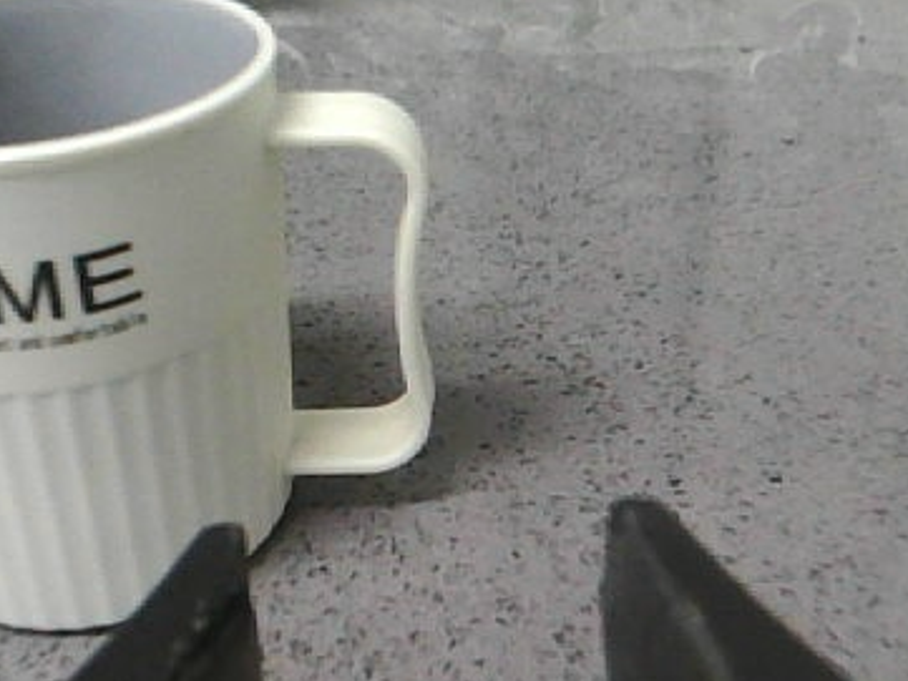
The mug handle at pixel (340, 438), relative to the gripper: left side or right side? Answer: left
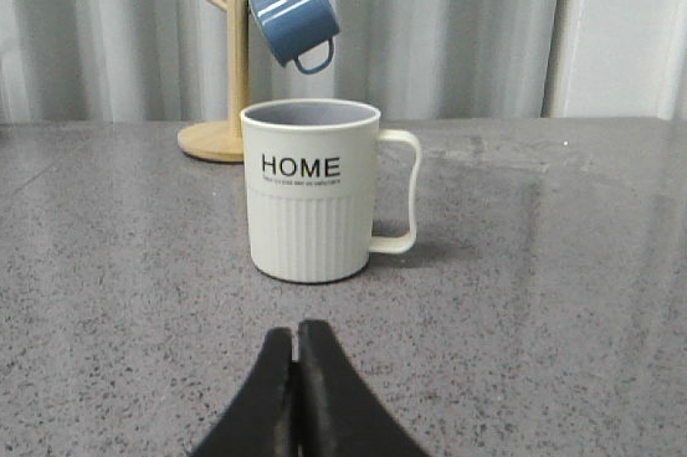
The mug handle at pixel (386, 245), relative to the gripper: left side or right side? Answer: right
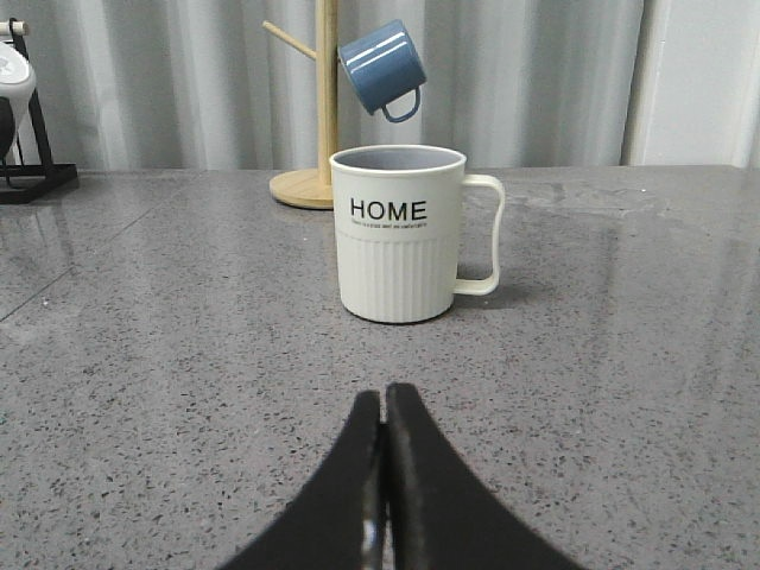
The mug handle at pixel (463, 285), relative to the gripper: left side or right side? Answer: right
